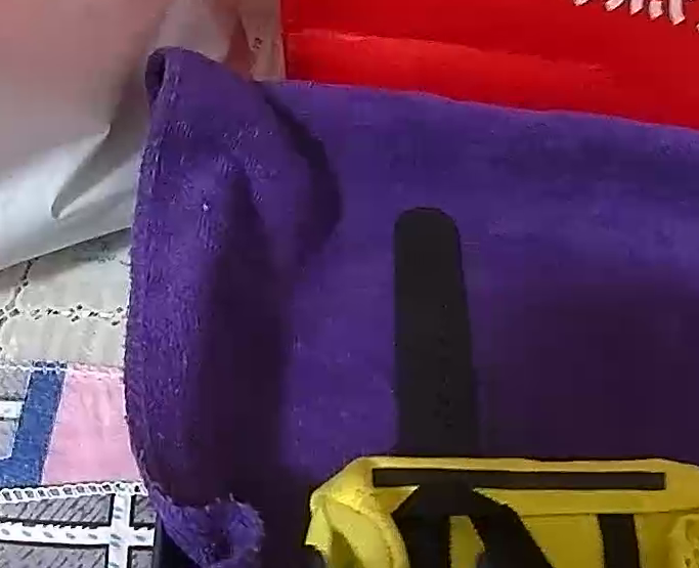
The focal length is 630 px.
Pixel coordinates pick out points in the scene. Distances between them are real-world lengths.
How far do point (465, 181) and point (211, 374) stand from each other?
111 millimetres

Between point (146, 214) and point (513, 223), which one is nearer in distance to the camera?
point (146, 214)

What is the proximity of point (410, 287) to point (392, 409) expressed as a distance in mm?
42

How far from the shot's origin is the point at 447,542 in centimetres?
12.7

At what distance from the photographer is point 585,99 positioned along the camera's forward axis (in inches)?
7.95

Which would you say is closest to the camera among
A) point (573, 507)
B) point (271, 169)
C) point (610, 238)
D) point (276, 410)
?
point (573, 507)

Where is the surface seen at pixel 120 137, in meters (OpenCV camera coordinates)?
(-0.067, -0.045, 0.174)

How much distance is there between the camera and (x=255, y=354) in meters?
0.164

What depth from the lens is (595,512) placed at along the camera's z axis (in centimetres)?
13.4

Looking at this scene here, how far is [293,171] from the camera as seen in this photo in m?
0.190

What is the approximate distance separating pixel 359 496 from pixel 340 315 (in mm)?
67

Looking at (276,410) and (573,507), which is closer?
(573,507)

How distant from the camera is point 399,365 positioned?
177mm

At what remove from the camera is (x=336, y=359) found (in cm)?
17.8

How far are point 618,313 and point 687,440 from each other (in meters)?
0.047

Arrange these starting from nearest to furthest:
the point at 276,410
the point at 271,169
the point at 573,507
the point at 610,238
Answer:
the point at 573,507
the point at 276,410
the point at 271,169
the point at 610,238

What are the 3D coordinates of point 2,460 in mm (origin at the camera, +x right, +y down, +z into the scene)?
(-102, 46, 158)

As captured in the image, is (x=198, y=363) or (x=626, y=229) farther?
(x=626, y=229)

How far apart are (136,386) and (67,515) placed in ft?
0.169

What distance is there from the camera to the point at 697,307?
0.195 meters

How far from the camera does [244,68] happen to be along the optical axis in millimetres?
214

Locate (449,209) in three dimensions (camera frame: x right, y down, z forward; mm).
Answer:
(33, -26, 210)

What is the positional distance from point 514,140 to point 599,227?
0.144 ft
